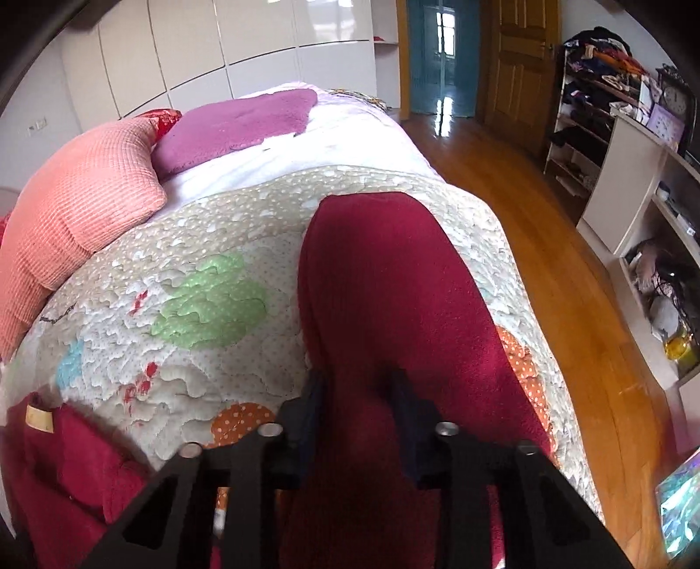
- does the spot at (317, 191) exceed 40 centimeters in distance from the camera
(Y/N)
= N
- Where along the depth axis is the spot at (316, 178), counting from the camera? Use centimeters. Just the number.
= 23
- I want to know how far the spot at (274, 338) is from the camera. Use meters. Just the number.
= 0.14
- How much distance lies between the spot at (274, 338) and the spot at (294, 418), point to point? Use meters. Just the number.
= 0.06
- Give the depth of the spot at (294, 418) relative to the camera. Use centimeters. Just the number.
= 8
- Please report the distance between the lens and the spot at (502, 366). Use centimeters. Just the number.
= 12
